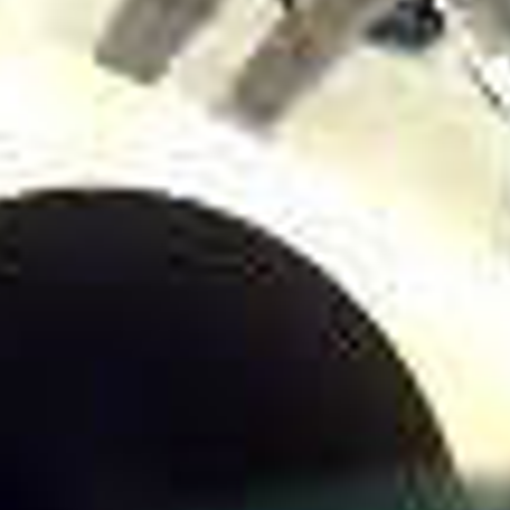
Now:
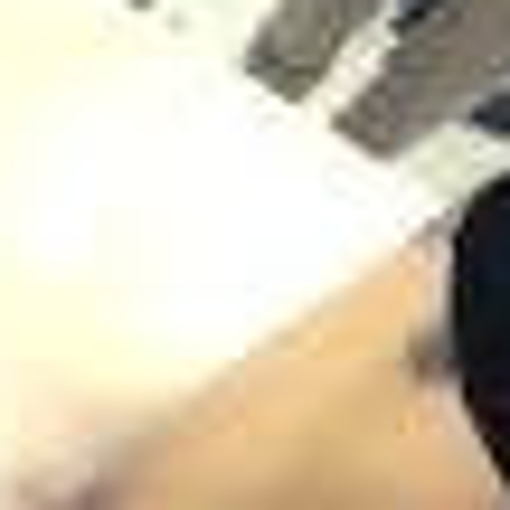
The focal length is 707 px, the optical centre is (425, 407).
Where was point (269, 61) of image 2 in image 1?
out of view
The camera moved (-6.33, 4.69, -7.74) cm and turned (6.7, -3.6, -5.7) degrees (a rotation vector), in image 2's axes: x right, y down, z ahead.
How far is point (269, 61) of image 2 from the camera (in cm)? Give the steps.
Same point in image 1: out of view, so can't triangulate
Estimated depth ~ 118.9 cm
